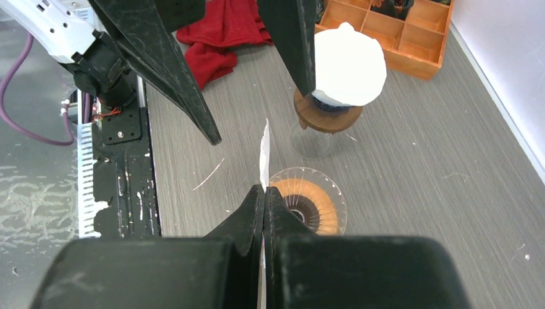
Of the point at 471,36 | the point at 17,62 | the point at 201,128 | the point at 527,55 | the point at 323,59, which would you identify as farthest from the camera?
the point at 471,36

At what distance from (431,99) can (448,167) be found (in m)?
0.149

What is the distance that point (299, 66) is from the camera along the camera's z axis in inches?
7.13

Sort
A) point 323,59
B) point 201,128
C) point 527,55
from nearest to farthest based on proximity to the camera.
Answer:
point 201,128
point 323,59
point 527,55

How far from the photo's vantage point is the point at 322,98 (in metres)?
0.327

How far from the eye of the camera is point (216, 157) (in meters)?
0.515

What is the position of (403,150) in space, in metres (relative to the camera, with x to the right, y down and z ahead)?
(0.259, -0.015, 0.534)

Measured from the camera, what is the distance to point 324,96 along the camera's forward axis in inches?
12.50

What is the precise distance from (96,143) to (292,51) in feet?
1.548

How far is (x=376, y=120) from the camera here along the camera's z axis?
556 mm

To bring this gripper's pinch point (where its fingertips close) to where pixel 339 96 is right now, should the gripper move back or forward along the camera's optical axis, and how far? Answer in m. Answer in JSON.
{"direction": "forward", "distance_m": 0.164}

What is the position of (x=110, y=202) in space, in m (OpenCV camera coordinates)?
(-0.272, 0.076, 0.476)

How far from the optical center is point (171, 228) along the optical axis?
1.534ft

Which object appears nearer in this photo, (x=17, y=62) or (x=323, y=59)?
(x=323, y=59)

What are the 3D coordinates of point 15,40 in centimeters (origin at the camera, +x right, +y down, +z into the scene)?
(-53.7, -24.9, 58.5)

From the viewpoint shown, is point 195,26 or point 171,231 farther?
point 195,26

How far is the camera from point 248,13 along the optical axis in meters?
0.588

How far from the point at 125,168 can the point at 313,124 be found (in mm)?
346

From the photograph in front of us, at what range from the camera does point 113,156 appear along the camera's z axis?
504mm

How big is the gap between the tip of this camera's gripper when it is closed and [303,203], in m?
0.204

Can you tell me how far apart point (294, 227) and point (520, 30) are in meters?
0.711

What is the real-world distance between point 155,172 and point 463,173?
0.575 m

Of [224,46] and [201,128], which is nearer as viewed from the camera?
[201,128]

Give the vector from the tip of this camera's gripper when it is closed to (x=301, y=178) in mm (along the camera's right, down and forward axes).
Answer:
(46, 9, 220)

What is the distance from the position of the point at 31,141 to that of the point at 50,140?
0.041 m

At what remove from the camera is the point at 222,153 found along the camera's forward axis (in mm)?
518

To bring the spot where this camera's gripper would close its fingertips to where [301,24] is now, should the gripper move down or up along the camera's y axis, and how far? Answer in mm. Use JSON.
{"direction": "up", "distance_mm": 95}
